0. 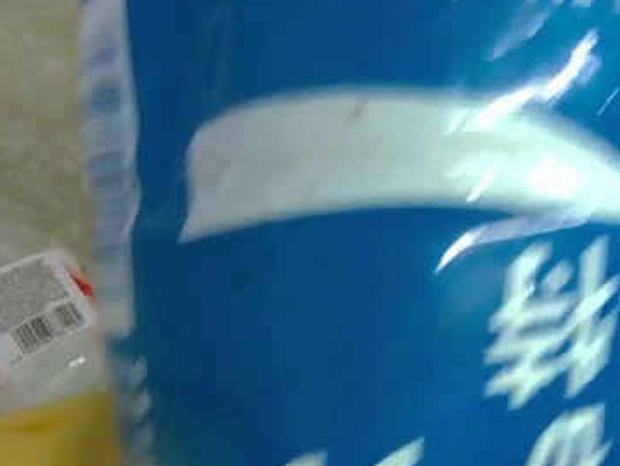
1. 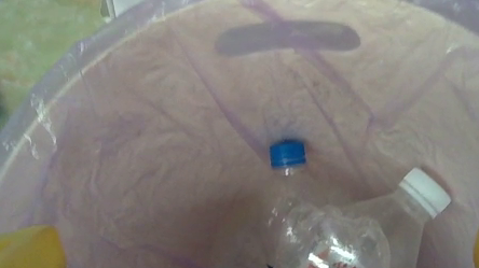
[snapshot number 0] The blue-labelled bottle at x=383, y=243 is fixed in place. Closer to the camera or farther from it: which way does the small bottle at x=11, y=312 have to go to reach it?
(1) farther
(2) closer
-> 2
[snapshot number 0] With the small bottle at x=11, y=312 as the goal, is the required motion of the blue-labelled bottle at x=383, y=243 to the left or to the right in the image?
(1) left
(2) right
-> 1
